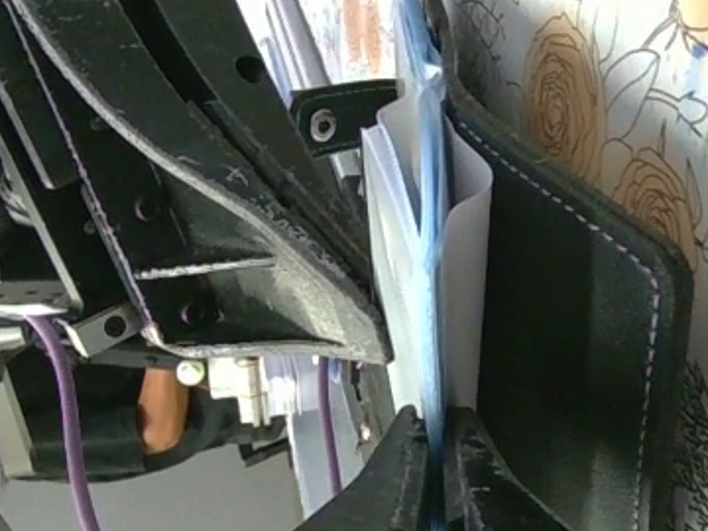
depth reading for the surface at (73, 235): 23.6 cm
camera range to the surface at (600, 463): 13.5 cm
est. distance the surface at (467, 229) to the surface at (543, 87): 5.1 cm
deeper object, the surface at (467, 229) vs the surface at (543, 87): the surface at (543, 87)
